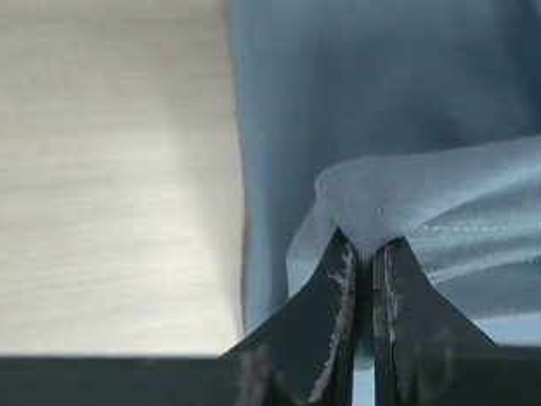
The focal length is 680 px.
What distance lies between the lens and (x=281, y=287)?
0.814 ft

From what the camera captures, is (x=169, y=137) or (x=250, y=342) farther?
(x=169, y=137)

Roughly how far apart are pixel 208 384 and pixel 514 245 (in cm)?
13.5

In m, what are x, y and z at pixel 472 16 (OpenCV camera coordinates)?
(0.069, -0.064, 0.224)

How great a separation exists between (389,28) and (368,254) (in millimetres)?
120

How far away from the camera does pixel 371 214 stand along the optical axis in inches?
5.24

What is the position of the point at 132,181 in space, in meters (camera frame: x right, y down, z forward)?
(-0.044, -0.007, 0.233)

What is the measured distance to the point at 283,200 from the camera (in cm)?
23.5

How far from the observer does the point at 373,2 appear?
0.716ft

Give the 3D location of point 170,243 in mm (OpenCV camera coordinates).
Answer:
(-33, 14, 245)

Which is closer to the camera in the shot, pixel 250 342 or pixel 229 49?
pixel 250 342

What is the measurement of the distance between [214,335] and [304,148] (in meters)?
0.081

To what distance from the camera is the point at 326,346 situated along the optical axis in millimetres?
84

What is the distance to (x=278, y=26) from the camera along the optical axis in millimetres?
216

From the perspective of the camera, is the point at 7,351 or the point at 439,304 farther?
the point at 7,351

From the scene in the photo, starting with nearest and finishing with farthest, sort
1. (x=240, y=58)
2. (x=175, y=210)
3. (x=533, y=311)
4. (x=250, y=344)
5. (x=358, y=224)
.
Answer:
(x=250, y=344), (x=358, y=224), (x=533, y=311), (x=240, y=58), (x=175, y=210)

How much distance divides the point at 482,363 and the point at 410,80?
204 mm

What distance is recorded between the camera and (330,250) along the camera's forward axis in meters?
0.126

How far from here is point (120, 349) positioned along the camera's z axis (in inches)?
10.14

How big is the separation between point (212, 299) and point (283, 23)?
103 millimetres

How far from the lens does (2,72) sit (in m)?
0.212

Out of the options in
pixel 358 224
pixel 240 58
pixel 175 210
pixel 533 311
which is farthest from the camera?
pixel 175 210

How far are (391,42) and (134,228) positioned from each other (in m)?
0.106
